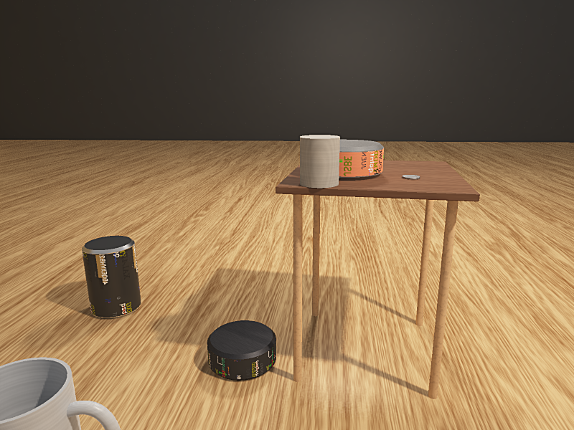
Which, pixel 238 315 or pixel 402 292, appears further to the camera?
pixel 402 292

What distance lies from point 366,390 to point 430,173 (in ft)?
0.841

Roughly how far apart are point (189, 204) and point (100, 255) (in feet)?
2.317

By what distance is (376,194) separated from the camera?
0.403 m

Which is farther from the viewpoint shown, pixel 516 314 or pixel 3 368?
pixel 516 314

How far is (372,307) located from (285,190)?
0.329 metres

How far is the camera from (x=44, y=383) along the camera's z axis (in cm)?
36.3

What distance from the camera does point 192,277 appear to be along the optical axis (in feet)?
2.559

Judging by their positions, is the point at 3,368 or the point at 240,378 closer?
the point at 3,368

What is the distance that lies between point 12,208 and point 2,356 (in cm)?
88.4

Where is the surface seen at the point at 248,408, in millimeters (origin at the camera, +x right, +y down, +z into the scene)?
(-41, 207, 454)

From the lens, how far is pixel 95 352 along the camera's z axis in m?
0.553

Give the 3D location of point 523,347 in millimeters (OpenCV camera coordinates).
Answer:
(312, 175, 560)

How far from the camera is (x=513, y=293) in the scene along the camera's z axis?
2.332ft

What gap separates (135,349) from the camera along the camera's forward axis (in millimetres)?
560

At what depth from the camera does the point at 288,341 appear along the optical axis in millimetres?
576

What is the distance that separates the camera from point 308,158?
40.6 cm
